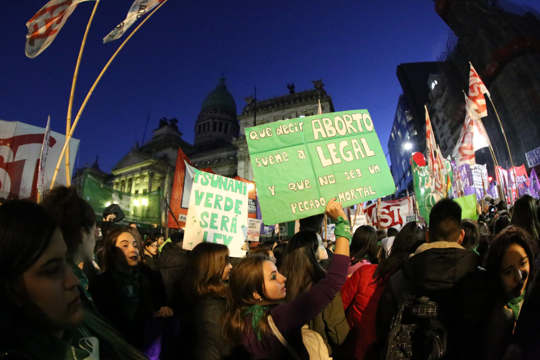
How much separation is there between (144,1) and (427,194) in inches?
383

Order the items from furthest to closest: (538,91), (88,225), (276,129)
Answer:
(538,91) → (276,129) → (88,225)

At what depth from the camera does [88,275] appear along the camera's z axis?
8.72 ft

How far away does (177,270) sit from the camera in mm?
3500

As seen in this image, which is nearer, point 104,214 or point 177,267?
point 177,267

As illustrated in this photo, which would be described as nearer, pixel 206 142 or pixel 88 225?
pixel 88 225

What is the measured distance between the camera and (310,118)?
338 centimetres

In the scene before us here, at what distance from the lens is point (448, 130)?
145ft

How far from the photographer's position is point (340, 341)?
2254 mm

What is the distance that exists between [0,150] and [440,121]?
180 feet

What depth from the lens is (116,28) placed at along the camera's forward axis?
5.29 m

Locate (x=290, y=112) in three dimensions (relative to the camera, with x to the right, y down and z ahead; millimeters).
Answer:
(2690, -8837, 37125)

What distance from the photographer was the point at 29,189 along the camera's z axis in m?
4.83

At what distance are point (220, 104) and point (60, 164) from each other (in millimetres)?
59094

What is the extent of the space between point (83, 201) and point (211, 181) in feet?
8.33

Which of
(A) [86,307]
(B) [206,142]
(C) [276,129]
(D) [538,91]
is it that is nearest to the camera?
(A) [86,307]

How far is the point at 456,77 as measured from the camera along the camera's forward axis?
125 ft

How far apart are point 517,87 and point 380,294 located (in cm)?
3545

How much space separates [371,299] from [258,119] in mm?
37852

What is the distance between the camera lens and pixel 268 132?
3336mm

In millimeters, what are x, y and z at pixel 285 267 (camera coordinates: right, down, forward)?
(135, 779, 2529)

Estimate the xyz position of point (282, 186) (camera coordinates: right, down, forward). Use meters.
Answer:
(0.14, 0.07, 3.11)
